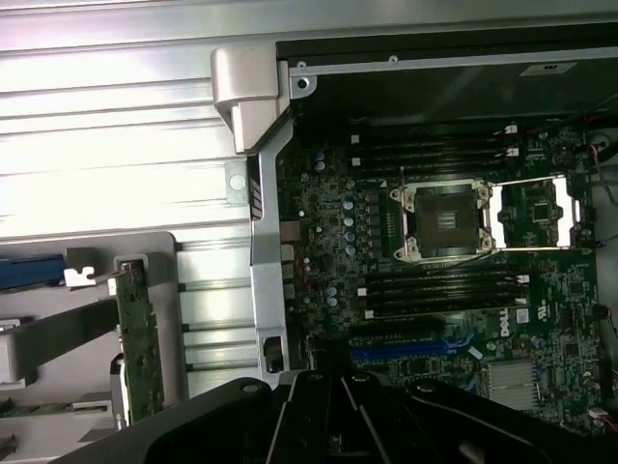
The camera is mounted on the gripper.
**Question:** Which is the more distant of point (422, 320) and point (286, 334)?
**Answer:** point (422, 320)

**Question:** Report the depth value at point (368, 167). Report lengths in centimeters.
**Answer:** approximately 35.1 cm

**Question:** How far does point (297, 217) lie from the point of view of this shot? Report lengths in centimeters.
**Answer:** approximately 35.2 cm

